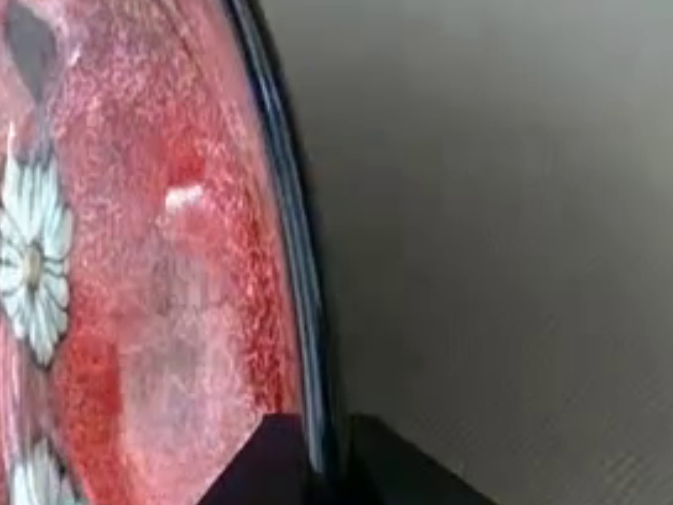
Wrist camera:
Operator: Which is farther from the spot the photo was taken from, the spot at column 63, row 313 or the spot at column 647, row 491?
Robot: the spot at column 63, row 313
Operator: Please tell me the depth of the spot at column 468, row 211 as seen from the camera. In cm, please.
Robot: 16.7 centimetres
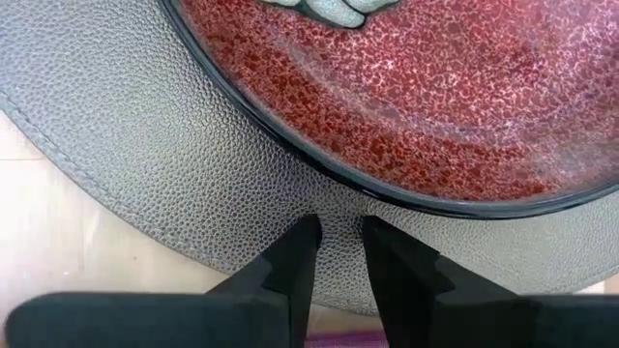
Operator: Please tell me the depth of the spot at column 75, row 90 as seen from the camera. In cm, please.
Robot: 9.0 centimetres
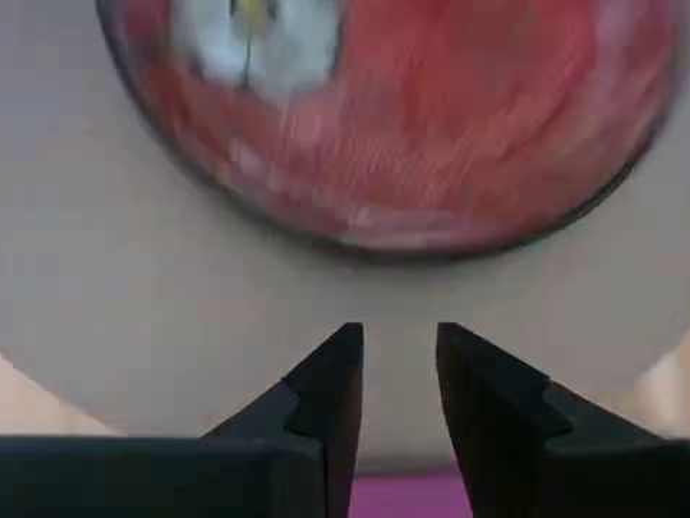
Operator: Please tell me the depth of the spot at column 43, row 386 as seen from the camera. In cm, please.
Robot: 16.0 centimetres
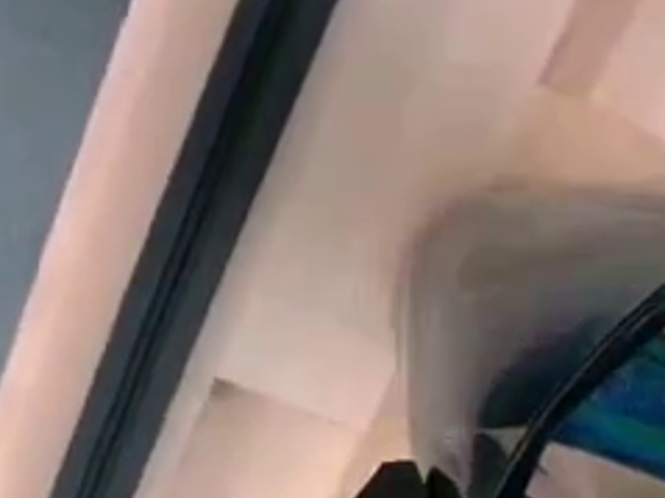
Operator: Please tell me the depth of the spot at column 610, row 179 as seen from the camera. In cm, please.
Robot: 23.3 centimetres
